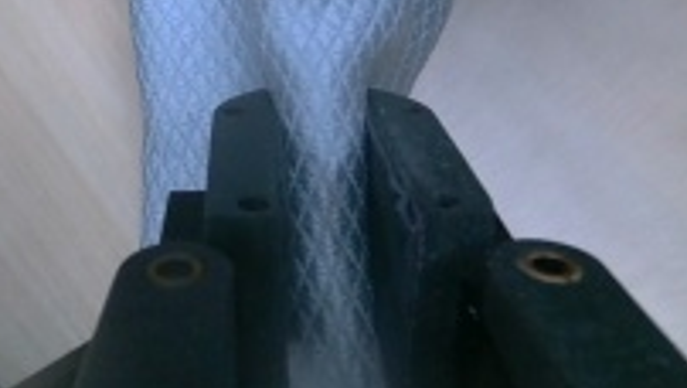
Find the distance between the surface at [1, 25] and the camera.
It's 147 millimeters away.
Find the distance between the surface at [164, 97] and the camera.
It's 101 millimeters away.
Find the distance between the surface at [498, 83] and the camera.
It's 151 millimeters away.
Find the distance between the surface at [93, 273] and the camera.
It's 143 millimeters away.
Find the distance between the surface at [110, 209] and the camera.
It's 144 millimeters away.
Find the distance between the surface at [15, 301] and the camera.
It's 142 millimeters away.
